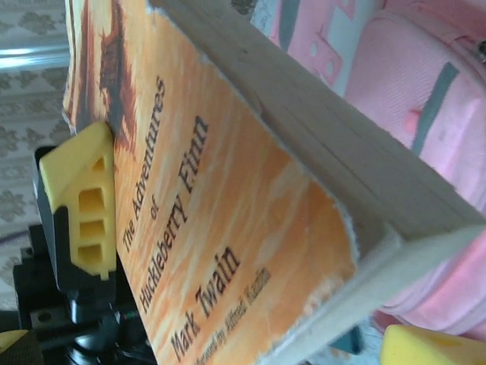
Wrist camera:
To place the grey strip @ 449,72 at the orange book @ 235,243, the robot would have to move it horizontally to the left in the image.
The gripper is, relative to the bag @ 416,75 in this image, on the left.
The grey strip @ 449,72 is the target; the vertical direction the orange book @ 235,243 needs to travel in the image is up.
